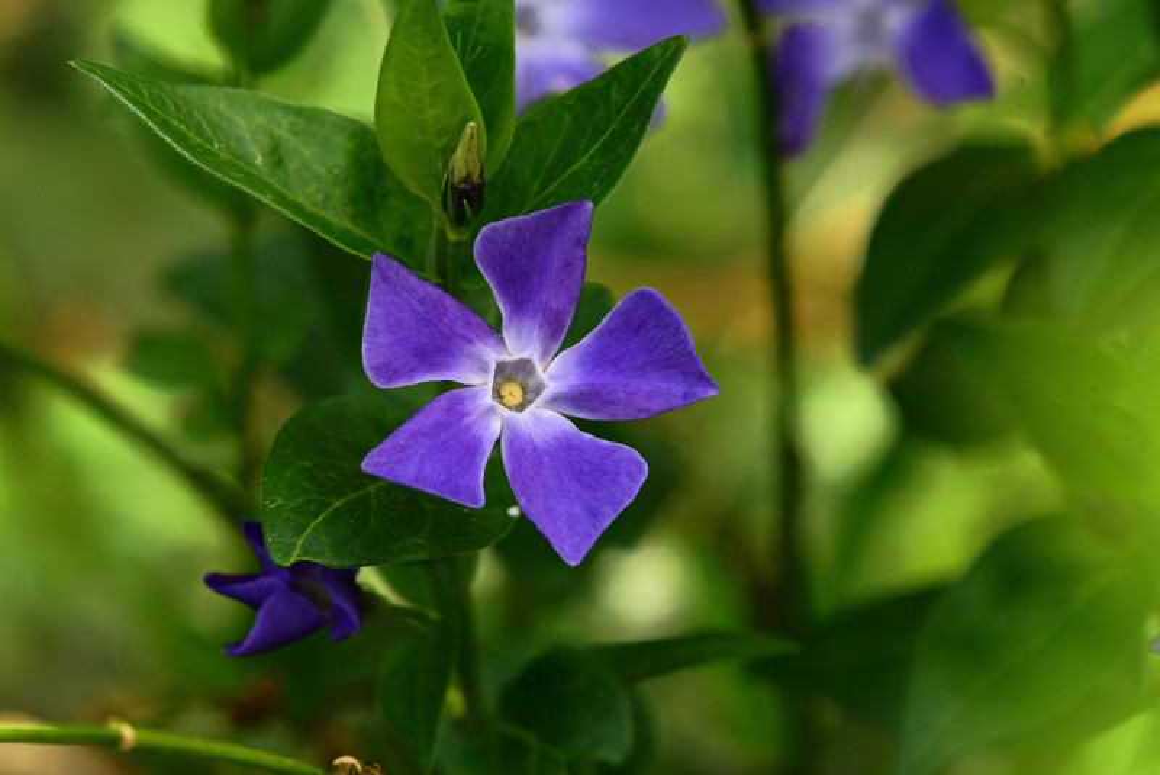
Input: How far off is the purple flower at (525,379) from the unopened flower bud at (464,185)?
Output: 1.2 in
Input: How far off is the green leaf at (284,158) from the purple petal at (630,365)?
Output: 2.1 in
Input: Grasp planning: width of the purple petal at (630,365)?
Output: 0.5 in
Input: What's your best estimate of how long the purple petal at (630,365) is?
Output: 0.8 in
Input: Could you tell me whether the purple flower at (525,379) would fit into a gap 0.78 in wide? Write 1 for yes and 0 for no.
Output: 0
